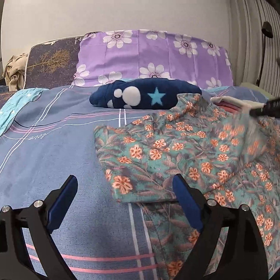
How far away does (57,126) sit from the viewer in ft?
0.97

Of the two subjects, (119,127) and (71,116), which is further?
(71,116)

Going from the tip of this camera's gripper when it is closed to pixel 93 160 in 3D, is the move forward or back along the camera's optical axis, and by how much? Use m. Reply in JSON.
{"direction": "forward", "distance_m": 0.063}

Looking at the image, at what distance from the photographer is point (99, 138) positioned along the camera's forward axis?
0.22 meters

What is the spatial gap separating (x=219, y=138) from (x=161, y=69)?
2.764ft

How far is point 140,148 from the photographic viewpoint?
0.647 ft

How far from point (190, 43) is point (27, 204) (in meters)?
1.38

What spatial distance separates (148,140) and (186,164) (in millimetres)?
75

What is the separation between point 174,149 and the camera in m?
0.21

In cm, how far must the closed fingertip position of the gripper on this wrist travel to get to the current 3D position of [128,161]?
4.8

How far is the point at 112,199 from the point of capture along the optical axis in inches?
5.57

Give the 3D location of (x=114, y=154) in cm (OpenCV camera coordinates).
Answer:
(-3.7, 2.1, 18.8)

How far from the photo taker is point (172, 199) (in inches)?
5.36

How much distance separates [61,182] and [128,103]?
0.32 m

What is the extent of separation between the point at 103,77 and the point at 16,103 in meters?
0.61

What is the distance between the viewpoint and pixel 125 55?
839mm

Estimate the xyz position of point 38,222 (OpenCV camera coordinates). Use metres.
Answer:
(-0.052, 0.045, 0.045)

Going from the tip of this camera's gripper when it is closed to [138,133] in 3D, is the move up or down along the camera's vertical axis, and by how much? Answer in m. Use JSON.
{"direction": "up", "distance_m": 0.046}

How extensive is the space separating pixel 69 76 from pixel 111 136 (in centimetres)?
87.2

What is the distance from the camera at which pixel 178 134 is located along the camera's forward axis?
0.803 ft

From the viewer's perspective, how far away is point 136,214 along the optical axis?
5.05 inches

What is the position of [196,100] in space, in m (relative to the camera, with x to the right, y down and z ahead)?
(0.158, -0.107, 0.333)

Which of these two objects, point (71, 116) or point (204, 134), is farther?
point (71, 116)

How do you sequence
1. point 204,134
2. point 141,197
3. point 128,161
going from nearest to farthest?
point 141,197, point 128,161, point 204,134

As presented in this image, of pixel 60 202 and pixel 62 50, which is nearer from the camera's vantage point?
pixel 60 202

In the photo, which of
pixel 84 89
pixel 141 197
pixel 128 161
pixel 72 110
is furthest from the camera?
pixel 84 89

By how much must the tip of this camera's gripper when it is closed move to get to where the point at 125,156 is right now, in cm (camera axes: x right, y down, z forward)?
(-0.7, -1.1, 5.5)
